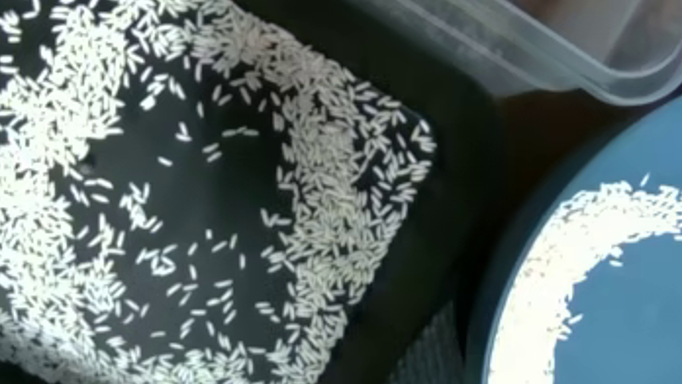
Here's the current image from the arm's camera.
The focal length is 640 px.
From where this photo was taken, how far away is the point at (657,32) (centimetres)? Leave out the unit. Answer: 20.4
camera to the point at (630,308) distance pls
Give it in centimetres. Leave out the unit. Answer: 28.8
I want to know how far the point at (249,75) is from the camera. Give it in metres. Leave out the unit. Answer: 0.256
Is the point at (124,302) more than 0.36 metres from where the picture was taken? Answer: Nope
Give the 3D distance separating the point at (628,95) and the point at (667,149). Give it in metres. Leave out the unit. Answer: 0.091
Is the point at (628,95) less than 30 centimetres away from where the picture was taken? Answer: Yep
